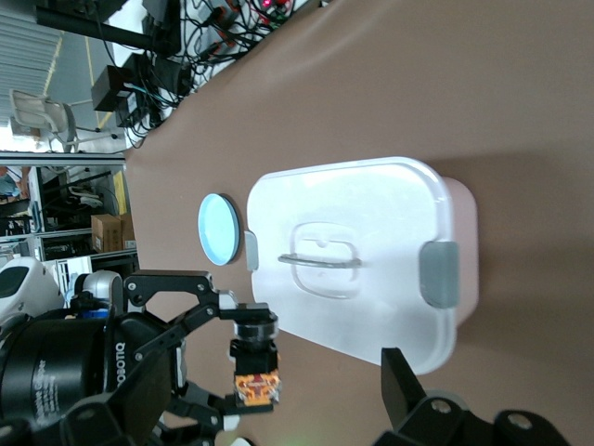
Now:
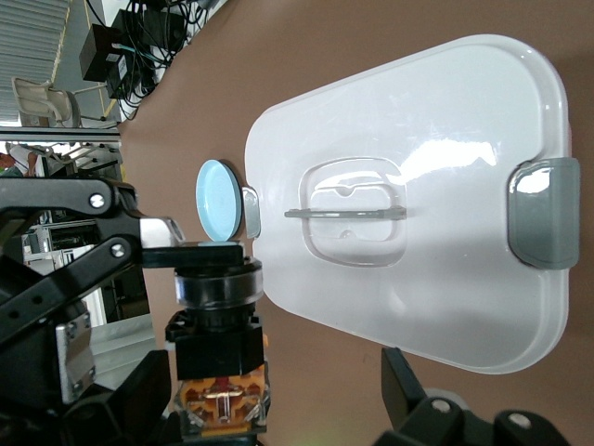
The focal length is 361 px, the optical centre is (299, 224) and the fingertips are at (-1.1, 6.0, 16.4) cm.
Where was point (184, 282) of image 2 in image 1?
[238, 326]
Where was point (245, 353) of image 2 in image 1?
[268, 363]
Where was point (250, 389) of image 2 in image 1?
[270, 381]
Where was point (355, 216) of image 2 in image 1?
[327, 266]
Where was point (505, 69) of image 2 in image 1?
[417, 184]
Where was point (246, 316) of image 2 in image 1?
[269, 344]
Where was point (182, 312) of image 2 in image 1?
[235, 340]
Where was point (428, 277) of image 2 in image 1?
[375, 309]
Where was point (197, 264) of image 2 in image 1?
[246, 318]
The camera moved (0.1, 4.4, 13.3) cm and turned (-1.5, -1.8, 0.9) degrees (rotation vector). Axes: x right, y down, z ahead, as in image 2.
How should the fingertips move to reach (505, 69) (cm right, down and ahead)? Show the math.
In image 1: (417, 184)
Lens distortion: small
With the camera's turn undone = (417, 184) rotated by (1.5, 1.8, -0.9) degrees = (429, 172)
Shift in y = 172 - 69 = 103 px
Pixels from centre = 172 - 224 = -52 px
Depth = (focal length * move down - pixels from centre * move ahead) / shift = (361 * 4.4 - (-52) * 13.3) / 103 = (1588.4 - (-691.6)) / 103 = 2280 / 103 = 22.1 cm
Right of the camera ~ 12.8 cm
Down from the camera ~ -9.6 cm
From the fingertips = (right, down, depth) - fingertips = (12.8, -9.6, 22.1) - (-1.1, 6.0, 16.4) = (13.9, -15.6, 5.7) cm
Would closing now pinch that exact spot? no
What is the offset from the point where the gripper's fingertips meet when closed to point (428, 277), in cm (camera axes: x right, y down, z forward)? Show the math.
In image 1: (375, 309)
Lens distortion: small
With the camera's turn undone = (375, 309) rotated by (1.5, 1.8, -0.9) degrees = (388, 298)
Shift in x = 388 - 428 = -40 px
Pixels from centre = 388 - 299 = 89 px
Depth = (focal length * move right - pixels from centre * move ahead) / shift = (361 * 0.1 - 89 * 13.3) / (-40) = (36.1 - 1183.7) / (-40) = -1147.6 / (-40) = 28.7 cm
Right of the camera = (x - centre x) * depth / focal length = (428 - 299) * 28.7 / 361 = 10.3 cm
Down from the camera = (y - centre y) * depth / focal length = (277 - 224) * 28.7 / 361 = 4.2 cm
From the fingertips = (right, down, depth) - fingertips = (10.3, 4.2, 28.7) - (-1.1, 6.0, 16.4) = (11.4, -1.8, 12.3) cm
Would closing now pinch that exact spot? no
